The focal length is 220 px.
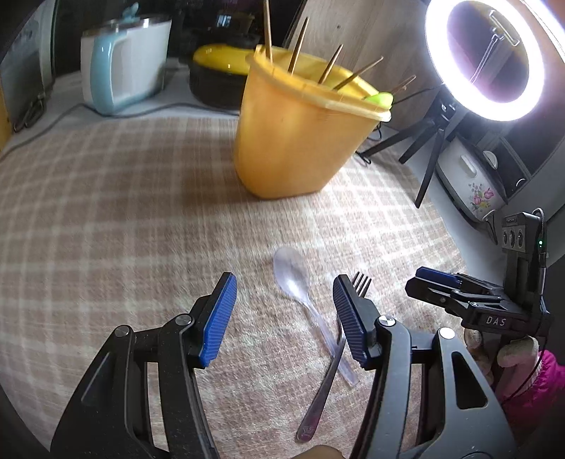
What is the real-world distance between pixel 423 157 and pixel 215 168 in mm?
636

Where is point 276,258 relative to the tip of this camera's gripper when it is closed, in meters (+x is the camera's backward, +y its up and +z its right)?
(-0.080, 0.000, -0.006)

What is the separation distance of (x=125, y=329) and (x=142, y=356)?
0.01 metres

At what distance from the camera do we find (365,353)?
0.06 meters

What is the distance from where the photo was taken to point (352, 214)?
28.5cm

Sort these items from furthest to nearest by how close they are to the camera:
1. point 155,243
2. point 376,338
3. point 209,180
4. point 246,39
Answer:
point 246,39 → point 209,180 → point 155,243 → point 376,338

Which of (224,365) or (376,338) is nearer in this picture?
(376,338)

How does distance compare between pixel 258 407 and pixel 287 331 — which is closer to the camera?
pixel 258 407

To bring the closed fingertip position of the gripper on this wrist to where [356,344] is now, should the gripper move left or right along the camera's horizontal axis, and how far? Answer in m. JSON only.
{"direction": "right", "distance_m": 0.029}

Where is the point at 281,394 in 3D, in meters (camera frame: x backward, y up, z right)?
(-0.141, -0.143, -0.001)

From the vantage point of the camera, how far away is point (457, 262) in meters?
0.33

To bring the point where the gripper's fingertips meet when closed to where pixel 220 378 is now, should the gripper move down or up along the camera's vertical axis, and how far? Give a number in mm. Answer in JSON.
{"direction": "down", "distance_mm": 87}

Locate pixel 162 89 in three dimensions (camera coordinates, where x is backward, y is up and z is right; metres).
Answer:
(-0.311, 0.257, -0.230)

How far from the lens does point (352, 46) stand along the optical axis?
357 millimetres

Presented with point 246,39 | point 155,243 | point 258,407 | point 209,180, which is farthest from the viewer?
point 246,39

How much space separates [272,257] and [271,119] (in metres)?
0.13

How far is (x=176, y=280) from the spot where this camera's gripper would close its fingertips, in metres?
0.10

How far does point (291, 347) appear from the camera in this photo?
0.551ft

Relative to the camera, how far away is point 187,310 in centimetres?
15.6

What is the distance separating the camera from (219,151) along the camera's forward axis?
263 mm

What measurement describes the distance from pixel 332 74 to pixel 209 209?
0.724ft

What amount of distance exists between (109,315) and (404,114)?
0.82 meters

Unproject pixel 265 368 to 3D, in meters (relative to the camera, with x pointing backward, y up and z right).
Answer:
(-0.151, -0.119, -0.015)

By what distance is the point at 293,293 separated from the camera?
0.20 meters

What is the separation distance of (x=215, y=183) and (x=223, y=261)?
0.307 ft

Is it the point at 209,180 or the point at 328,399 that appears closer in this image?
the point at 328,399

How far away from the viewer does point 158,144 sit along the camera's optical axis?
236 mm
